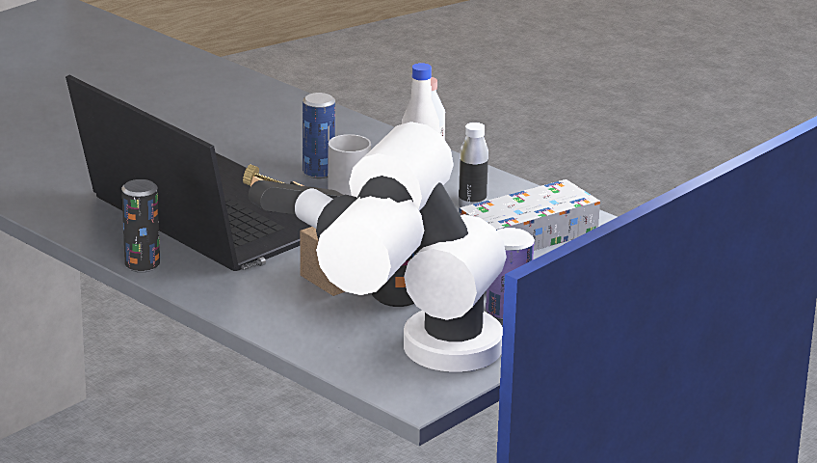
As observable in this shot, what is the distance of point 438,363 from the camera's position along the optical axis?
122.58 inches

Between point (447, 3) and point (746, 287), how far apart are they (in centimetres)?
388.8

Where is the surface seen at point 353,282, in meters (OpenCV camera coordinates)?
(-0.074, 0.067, 2.979)

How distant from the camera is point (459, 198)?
3.588 m

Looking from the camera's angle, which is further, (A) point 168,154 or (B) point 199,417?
(B) point 199,417

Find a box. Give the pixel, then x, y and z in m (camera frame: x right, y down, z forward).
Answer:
[541, 212], at (0.206, -0.029, 3.450)

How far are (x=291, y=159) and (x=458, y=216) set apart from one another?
702 mm

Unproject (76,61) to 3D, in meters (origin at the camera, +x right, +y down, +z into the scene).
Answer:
(-0.607, -0.311, 4.095)

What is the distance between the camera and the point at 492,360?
3138 mm

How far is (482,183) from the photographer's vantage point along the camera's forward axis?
140.24 inches

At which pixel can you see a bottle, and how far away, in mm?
(473, 166), 3543 mm

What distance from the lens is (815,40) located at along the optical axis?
678.4 cm

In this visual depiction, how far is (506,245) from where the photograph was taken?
10.512 feet

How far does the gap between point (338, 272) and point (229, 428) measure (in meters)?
1.816

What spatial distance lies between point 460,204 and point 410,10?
337.8 cm

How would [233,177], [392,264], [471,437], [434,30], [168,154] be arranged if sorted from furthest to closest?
[434,30] → [471,437] → [233,177] → [168,154] → [392,264]

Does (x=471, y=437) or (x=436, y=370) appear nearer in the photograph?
(x=436, y=370)

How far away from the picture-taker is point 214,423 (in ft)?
15.599

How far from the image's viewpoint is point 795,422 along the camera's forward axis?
3.439 metres
